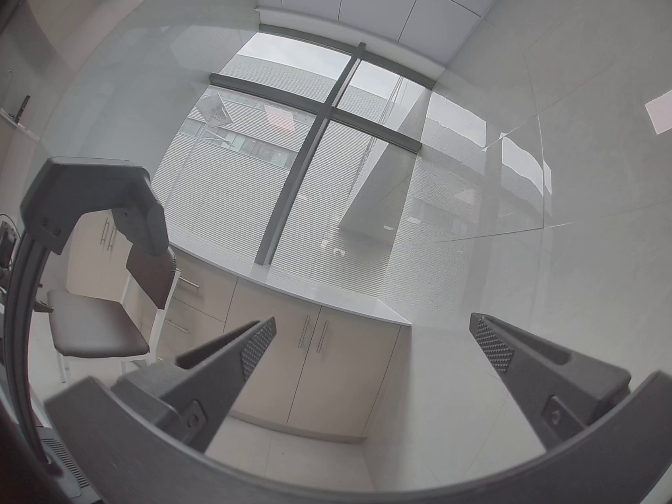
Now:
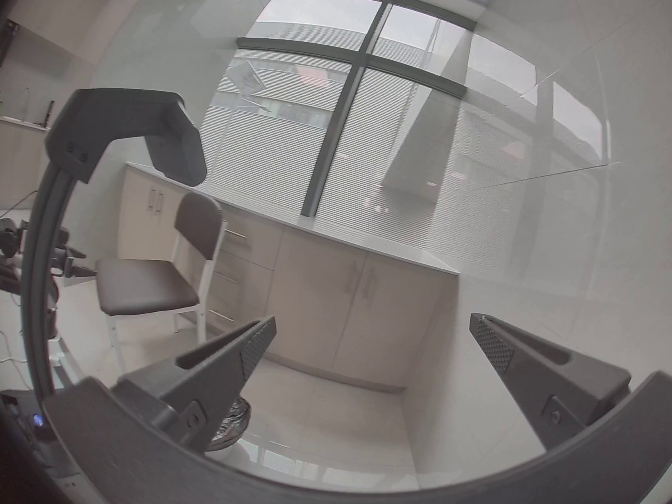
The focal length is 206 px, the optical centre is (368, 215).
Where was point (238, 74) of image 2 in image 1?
[207, 105]
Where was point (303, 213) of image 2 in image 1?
[258, 260]
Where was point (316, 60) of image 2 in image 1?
[283, 105]
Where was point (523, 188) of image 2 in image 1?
[470, 244]
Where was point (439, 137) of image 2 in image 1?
[395, 187]
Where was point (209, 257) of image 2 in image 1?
[161, 306]
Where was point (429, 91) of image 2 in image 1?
[386, 145]
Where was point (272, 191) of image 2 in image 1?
[227, 233]
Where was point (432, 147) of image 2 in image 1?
[388, 197]
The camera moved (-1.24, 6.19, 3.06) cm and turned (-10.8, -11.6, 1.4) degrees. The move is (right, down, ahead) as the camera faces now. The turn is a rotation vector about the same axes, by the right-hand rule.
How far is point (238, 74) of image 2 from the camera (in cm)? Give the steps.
Same point in image 1: (207, 105)
Lens distortion: too large to triangulate
Depth: about 138.9 cm
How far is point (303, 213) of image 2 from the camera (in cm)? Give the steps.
Same point in image 1: (258, 260)
Lens distortion: too large to triangulate
Depth: about 134.3 cm
